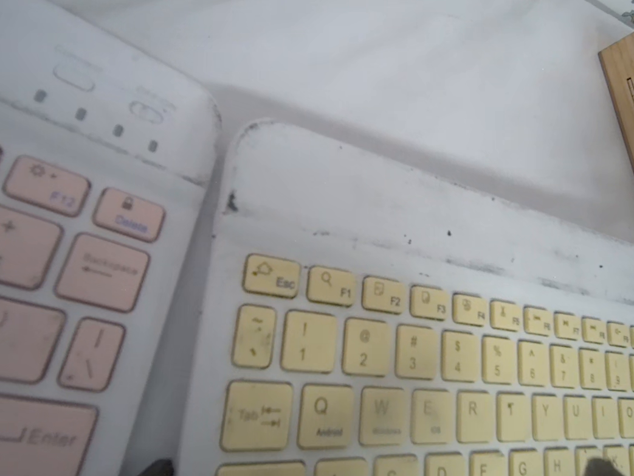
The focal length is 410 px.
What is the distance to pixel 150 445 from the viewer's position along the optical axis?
3.89 inches

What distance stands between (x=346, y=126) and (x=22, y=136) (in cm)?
9.2

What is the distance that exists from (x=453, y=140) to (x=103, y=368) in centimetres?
15.4

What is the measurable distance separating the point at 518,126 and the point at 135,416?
21.3cm

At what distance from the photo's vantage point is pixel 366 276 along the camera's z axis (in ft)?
0.372

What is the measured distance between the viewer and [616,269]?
15.1 centimetres

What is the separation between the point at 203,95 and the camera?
12.5 centimetres

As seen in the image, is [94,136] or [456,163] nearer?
[94,136]

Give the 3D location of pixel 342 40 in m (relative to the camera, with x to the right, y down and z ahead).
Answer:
(0.011, -0.071, 0.162)

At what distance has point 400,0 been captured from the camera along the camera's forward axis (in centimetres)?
18.5

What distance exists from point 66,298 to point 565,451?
151mm

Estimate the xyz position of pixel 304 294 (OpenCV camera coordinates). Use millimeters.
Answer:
(-2, 14, 106)

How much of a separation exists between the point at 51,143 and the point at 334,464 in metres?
0.095

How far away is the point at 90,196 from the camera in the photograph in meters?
0.105

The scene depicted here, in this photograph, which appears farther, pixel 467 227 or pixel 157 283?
pixel 467 227

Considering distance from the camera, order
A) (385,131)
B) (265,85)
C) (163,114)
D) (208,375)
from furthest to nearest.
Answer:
(385,131) → (265,85) → (163,114) → (208,375)

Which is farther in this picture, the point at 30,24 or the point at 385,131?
the point at 385,131

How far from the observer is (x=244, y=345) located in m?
0.099

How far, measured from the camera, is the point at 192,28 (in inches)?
5.20

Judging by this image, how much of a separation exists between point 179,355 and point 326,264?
0.041m

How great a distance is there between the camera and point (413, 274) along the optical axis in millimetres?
119

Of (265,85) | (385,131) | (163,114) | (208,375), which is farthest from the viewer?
(385,131)

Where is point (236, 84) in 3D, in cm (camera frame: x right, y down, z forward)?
(-2.3, -4.4, 13.4)
